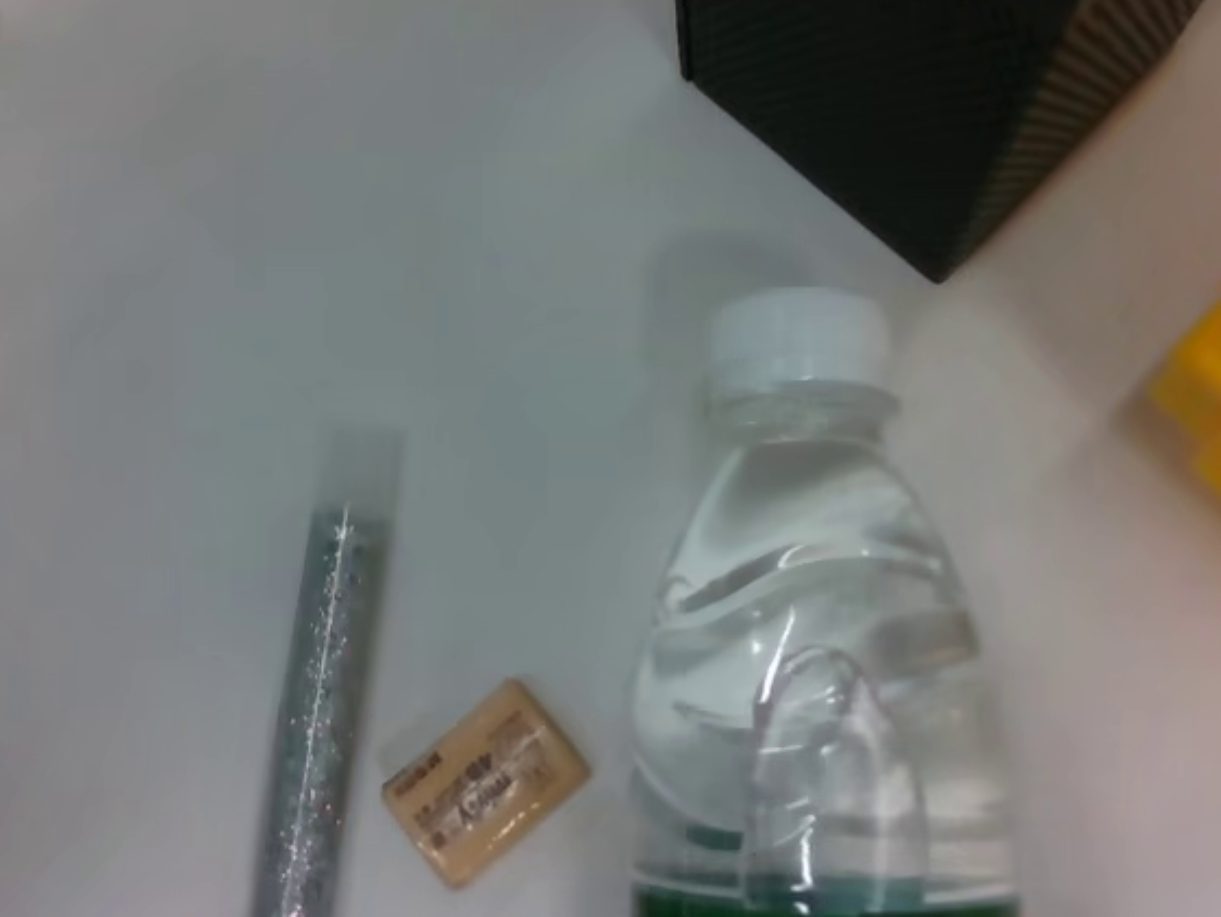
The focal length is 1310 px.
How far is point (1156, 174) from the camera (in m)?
0.26
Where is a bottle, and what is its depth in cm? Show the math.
Location: (815, 715)
Edges: (657, 606), (963, 602)
Size in the image = √((963 − 657)² + (606 − 602)²) = 306 px
Physical size ≈ 5.4 cm
Depth = focal length × physical size ÷ size in the image = 1310 × 5.4 ÷ 306 = 23.1 cm
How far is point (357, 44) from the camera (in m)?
0.29
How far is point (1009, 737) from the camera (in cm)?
23.9
